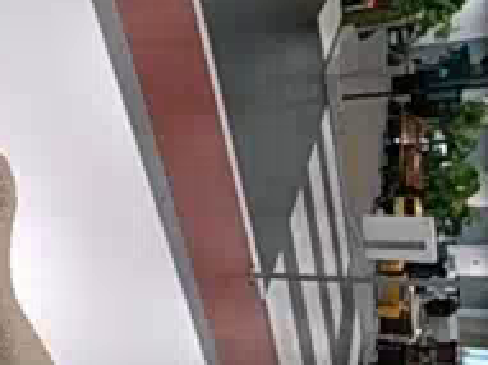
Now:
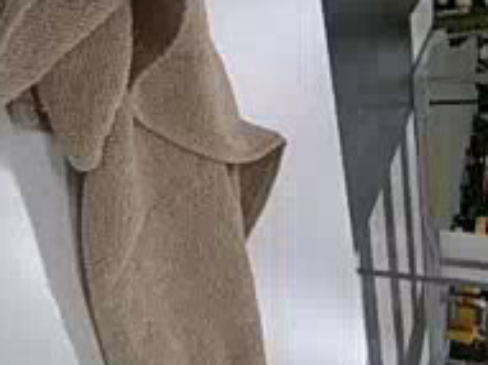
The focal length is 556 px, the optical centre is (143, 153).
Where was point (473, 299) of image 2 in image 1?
[397, 277]
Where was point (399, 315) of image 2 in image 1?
[329, 308]
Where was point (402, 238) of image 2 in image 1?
[325, 232]
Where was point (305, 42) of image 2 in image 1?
[124, 203]
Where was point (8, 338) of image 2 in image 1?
out of view
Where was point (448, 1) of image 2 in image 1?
out of view
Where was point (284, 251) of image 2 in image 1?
out of view
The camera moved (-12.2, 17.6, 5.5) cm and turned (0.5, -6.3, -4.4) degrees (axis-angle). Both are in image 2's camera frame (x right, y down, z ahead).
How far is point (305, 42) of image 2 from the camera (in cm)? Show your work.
In image 1: (124, 203)
Lens distortion: small
Corrected for the turn = (124, 203) rotated by (-0.5, 6.3, 4.4) degrees = (181, 209)
Shift in y = 209 - 42 = 167 px
Pixels from centre = 209 - 153 = 56 px
Depth = (focal length * move down - pixels from centre * move ahead) / shift = (556 * 17.6 - 56 * 5.5) / 167 = (9785.6 - 308) / 167 = 9477.6 / 167 = 56.8 cm
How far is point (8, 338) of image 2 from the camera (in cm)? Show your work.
In image 1: out of view, so can't triangulate
Depth ~ 28.7 cm
